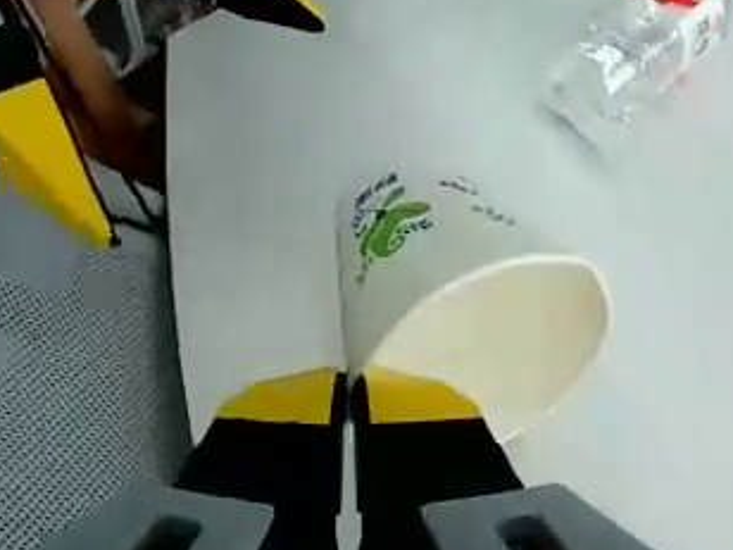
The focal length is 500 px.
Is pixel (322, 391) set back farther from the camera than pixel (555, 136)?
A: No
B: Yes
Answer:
A
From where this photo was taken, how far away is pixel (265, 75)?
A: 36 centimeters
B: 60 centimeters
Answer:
A
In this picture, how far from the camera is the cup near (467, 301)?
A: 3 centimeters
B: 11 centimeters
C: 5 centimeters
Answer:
B
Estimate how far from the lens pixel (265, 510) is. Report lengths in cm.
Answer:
6 centimeters
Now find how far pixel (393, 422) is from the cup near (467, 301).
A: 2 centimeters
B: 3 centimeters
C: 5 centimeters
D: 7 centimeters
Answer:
B
